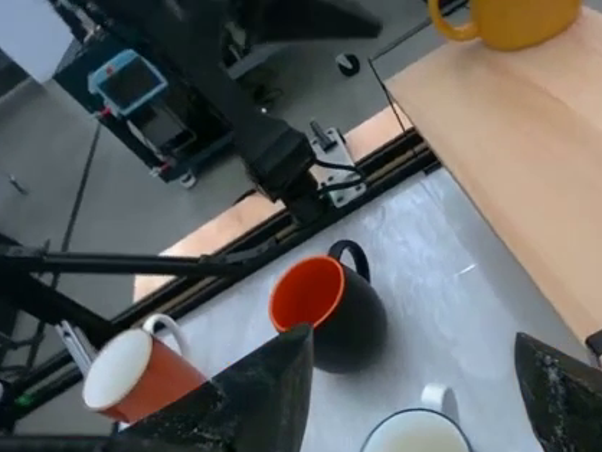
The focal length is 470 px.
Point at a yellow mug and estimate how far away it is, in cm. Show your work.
Location: (514, 22)
Opposite edges: (435, 24), (569, 24)
Size in pixels = 569 - 435 = 134 px
Real size ≈ 12.6 cm
Distance from the camera = focal length · real size / size in pixels = 470 · 12.6 / 134 = 44.2 cm
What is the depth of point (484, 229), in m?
0.534
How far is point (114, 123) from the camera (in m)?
2.503
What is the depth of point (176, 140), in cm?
274.9
